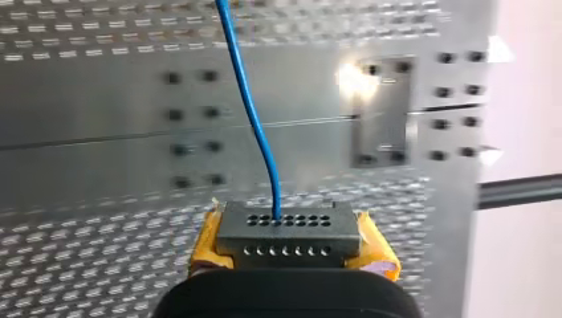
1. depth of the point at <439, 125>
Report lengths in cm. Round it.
38 cm.
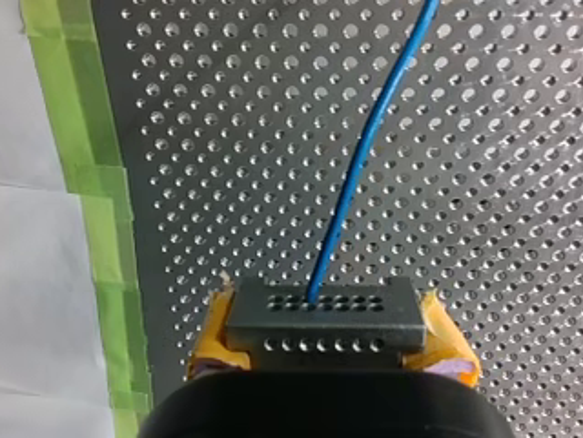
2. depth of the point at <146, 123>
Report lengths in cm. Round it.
41 cm.
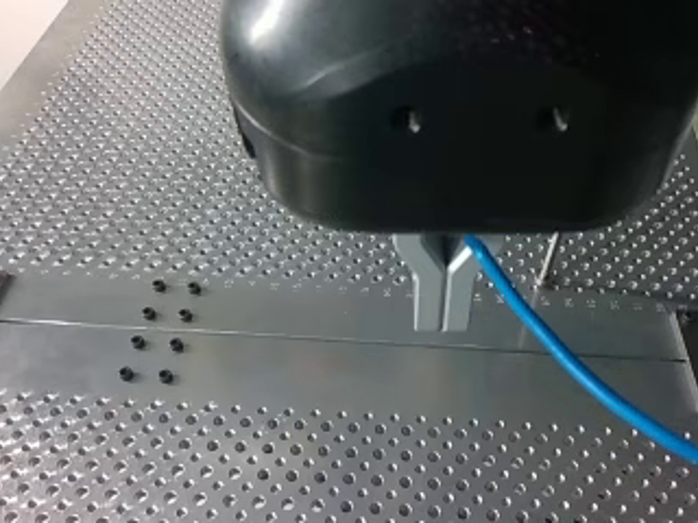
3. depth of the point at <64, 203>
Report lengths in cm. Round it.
66 cm.
